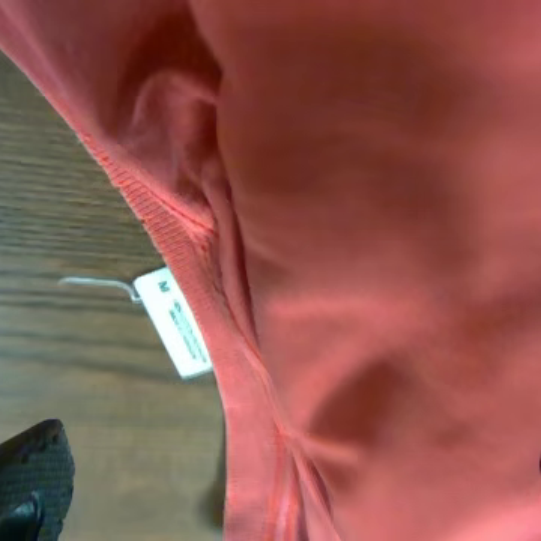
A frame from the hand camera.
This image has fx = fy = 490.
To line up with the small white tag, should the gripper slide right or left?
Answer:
left
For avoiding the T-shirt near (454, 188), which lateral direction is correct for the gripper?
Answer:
left
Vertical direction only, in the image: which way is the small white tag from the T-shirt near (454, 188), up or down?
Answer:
down
